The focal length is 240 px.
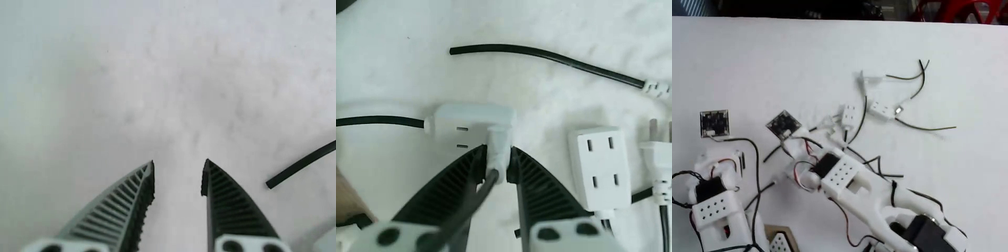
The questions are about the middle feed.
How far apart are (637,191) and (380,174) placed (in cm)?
16.7

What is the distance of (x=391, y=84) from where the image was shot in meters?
0.154

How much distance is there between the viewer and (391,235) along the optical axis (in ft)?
0.239

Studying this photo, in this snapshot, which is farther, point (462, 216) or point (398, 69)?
point (398, 69)

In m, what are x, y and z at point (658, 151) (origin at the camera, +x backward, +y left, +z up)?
(-0.147, -0.097, -0.018)

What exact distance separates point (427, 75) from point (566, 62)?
0.088m

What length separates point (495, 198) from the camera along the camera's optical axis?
156 millimetres

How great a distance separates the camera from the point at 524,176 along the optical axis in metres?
0.108

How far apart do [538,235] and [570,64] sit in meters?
0.105

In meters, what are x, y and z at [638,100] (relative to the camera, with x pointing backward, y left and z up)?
(-0.146, -0.084, 0.013)

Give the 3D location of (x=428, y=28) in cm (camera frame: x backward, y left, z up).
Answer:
(-14.9, 4.5, 5.9)

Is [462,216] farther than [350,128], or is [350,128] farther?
[350,128]

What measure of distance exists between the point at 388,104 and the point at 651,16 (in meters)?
0.171

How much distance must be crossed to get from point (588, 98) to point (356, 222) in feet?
0.565

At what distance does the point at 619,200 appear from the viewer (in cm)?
14.6

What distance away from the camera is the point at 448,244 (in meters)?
0.072

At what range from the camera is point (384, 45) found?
152mm

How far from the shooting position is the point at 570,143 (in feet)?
0.491

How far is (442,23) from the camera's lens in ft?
0.488

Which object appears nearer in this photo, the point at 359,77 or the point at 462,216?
the point at 462,216

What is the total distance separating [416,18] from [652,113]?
156mm
